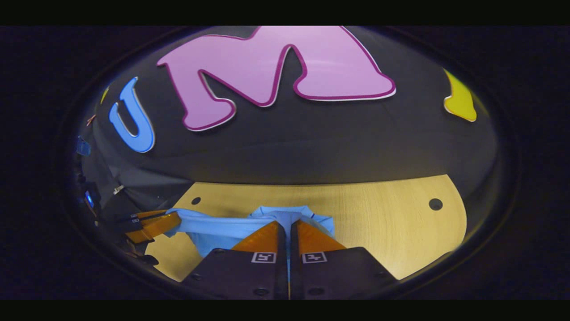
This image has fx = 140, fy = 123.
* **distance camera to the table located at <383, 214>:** 11 in
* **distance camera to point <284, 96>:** 7 in
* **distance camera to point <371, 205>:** 12 in
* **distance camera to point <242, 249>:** 3 in
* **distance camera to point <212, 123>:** 10 in
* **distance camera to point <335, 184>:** 17 in
